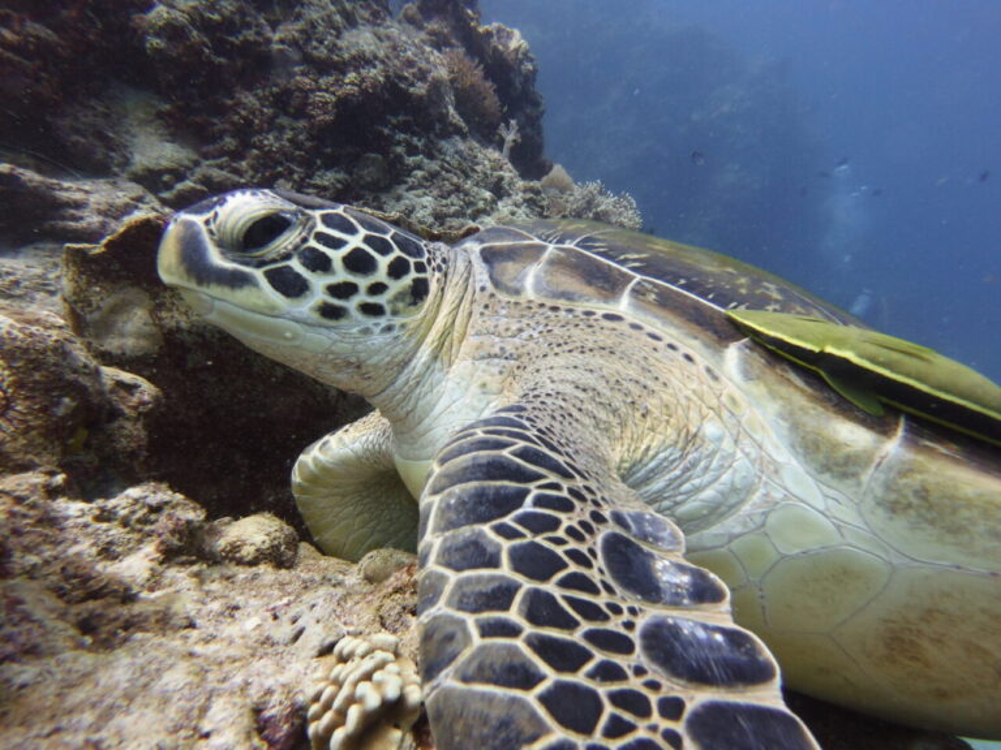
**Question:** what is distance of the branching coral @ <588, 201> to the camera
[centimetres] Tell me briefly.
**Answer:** The z-distance from the camera to the branching coral @ <588, 201> is 83.9 centimetres.

